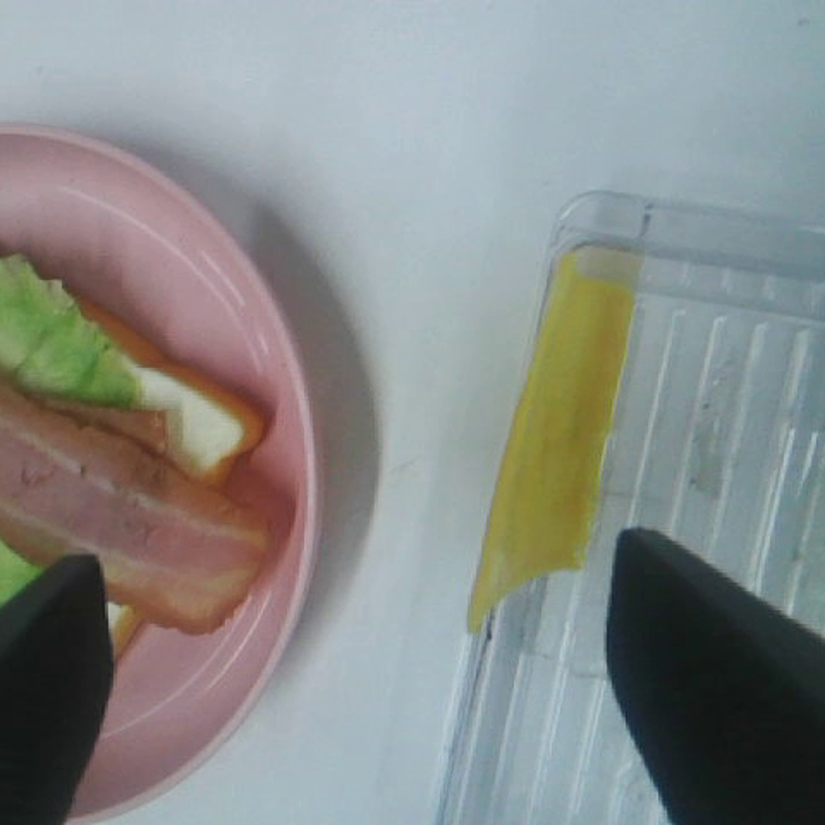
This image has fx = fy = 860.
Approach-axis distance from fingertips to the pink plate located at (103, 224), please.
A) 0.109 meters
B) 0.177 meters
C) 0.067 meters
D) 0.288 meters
B
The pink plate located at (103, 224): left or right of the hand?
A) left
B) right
A
